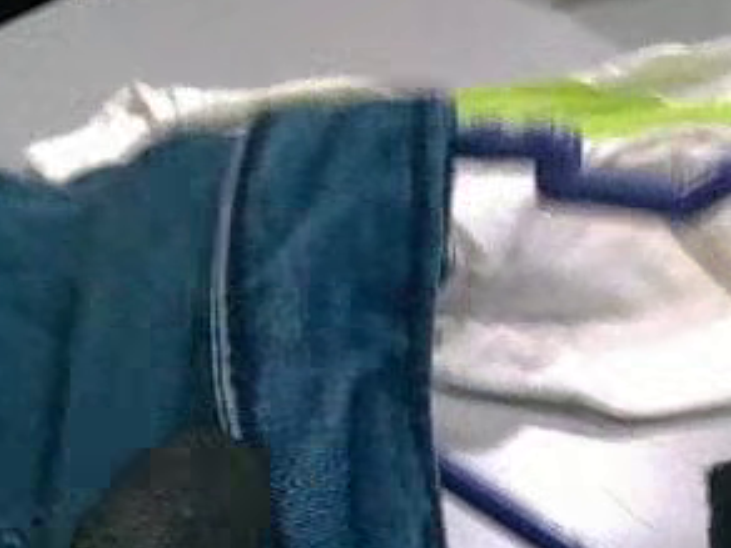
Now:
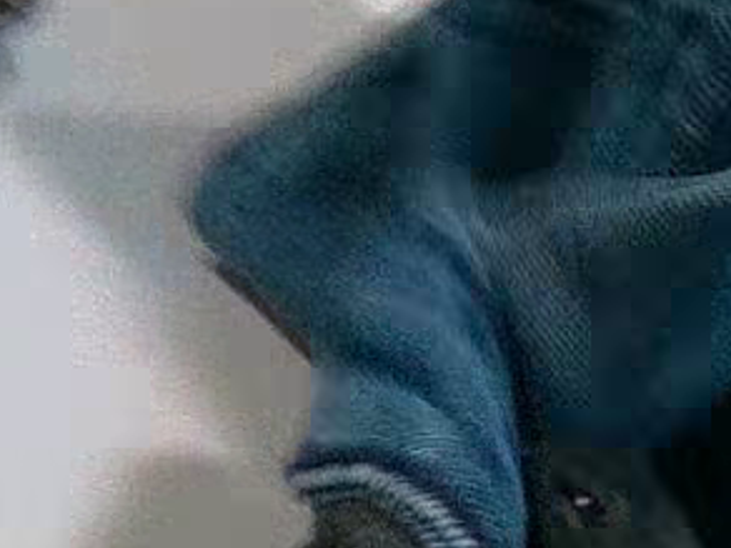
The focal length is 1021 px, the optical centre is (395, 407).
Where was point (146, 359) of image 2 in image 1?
out of view
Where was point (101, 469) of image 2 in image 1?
out of view
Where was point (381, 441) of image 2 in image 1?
moved
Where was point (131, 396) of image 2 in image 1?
out of view
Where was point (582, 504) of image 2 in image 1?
on the gripper
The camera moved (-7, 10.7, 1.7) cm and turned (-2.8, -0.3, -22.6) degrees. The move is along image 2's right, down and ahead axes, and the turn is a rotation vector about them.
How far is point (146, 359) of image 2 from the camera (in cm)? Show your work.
Match in image 1: out of view, so can't triangulate
Depth ≈ 16.1 cm
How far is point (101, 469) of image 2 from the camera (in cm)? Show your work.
Match in image 1: out of view, so can't triangulate
Depth ≈ 14.4 cm
